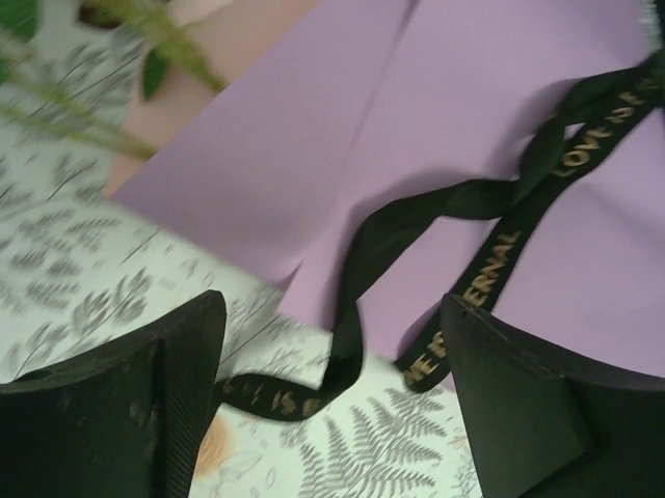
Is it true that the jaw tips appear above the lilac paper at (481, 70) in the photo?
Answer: No
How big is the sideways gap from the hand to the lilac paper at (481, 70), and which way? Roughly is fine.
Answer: Right 0.08 meters
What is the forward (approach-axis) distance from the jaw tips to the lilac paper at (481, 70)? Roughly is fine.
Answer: About 0.14 meters
